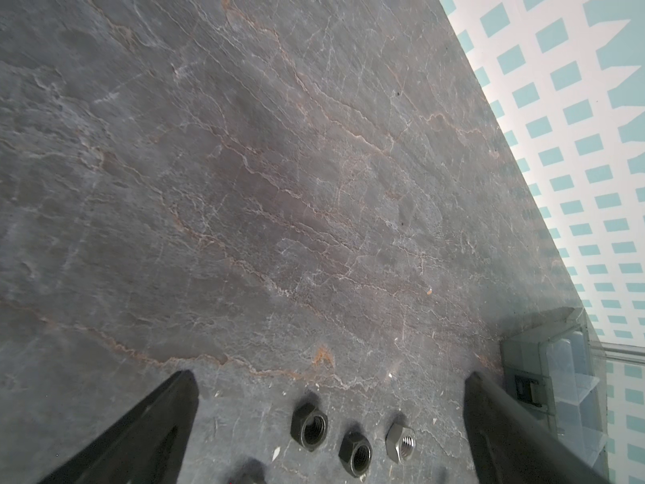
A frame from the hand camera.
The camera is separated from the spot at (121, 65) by 14.2 centimeters.
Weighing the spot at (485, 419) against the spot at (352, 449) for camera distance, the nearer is the spot at (485, 419).
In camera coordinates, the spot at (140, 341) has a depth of 13.6 centimeters.
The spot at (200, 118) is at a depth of 16.3 centimeters.
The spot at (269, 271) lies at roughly 17.9 centimeters from the camera.
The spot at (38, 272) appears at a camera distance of 11.8 centimeters.
